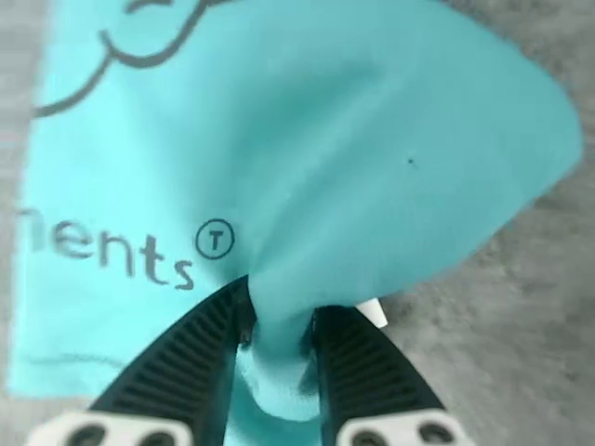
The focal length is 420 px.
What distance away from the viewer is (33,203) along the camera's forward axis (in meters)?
0.144

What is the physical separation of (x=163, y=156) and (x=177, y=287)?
49 millimetres

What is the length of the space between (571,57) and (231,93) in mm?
100

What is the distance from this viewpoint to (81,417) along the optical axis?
7.3 centimetres

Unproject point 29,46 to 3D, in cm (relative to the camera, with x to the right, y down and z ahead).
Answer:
(-8.6, -5.5, 12.9)

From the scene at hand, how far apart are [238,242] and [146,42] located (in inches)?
2.64

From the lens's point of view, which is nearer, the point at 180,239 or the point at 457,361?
the point at 180,239

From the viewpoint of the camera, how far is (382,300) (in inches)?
6.36

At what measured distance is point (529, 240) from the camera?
0.485 feet

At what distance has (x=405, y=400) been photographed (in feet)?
0.277

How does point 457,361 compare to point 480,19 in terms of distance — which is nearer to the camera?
point 480,19

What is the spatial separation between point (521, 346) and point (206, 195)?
135 millimetres

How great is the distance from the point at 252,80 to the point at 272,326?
7.4 centimetres

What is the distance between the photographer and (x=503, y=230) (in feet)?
0.483

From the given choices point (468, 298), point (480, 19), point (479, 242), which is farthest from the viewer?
point (468, 298)

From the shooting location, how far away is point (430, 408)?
0.082 m

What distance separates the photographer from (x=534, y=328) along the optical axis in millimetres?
163

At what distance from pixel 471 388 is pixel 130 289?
5.65 inches

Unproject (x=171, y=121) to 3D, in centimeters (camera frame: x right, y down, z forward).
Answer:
(-4.2, -3.2, 13.0)

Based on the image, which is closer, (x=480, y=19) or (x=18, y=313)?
(x=480, y=19)

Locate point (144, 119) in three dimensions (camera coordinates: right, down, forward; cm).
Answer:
(-5.0, -3.2, 13.0)

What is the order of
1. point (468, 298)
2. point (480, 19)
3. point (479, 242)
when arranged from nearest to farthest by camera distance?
1. point (480, 19)
2. point (479, 242)
3. point (468, 298)

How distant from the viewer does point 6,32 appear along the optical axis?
127 millimetres
